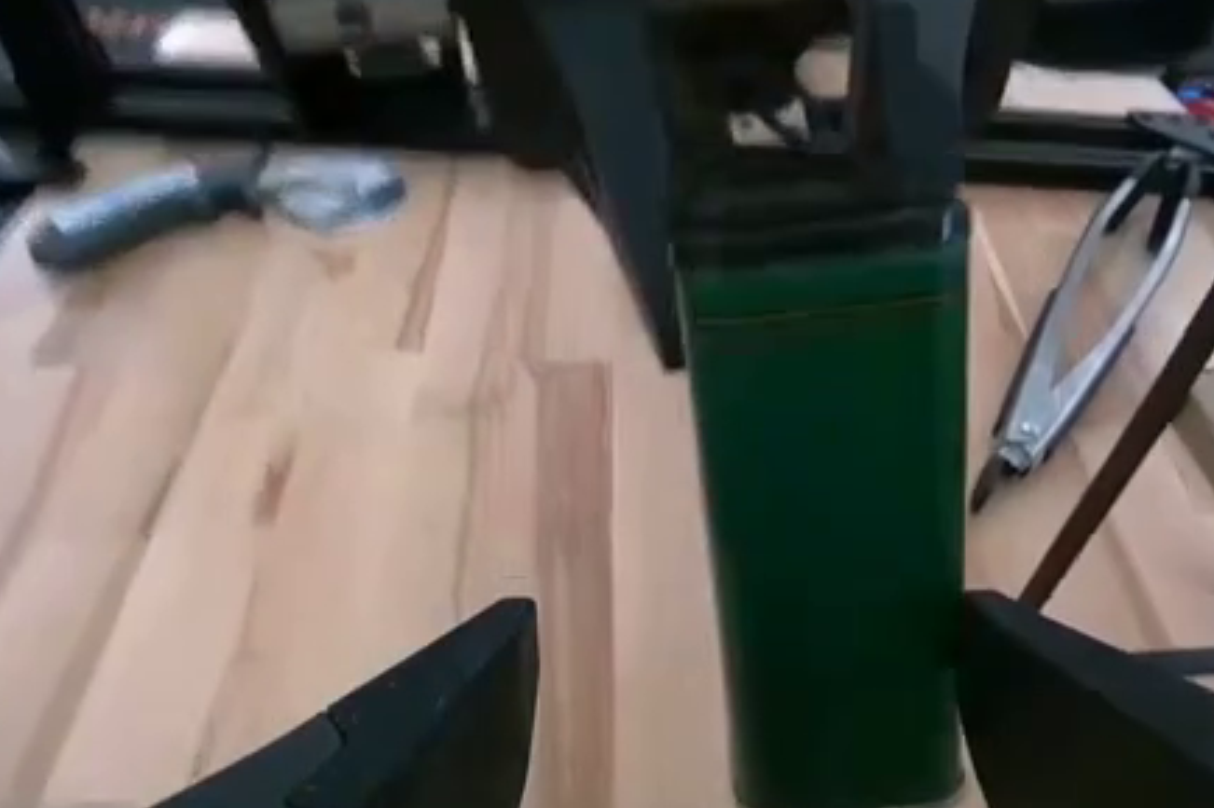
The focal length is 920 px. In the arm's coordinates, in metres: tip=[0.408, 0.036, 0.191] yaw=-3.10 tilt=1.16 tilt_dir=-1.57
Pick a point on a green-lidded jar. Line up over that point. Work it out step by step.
Green-lidded jar: at (820, 292)
Spot straight below the gripper: (755, 634)
Error right in the picture ≈ 0.002 m
Error up in the picture ≈ 0.015 m
Picture right, in the arm's axes = (cos(yaw), sin(yaw)) = (cos(-3.10), sin(-3.10)) = (-0.999, -0.042)
Picture up, in the arm's axes = (-sin(yaw), cos(yaw)) = (0.042, -0.999)
Move = error right · picture right + error up · picture up = 0.002 · (-0.999, -0.042) + 0.015 · (0.042, -0.999) = (-0.001, -0.015) m
Goal = tip + move = (0.408, 0.036) + (-0.001, -0.015) = (0.407, 0.021) m
Length of the move = √((-0.001)² + (-0.015)²) = 0.015 m
Already lined up (within 0.02 m)? 0.015 < 0.02, so yes
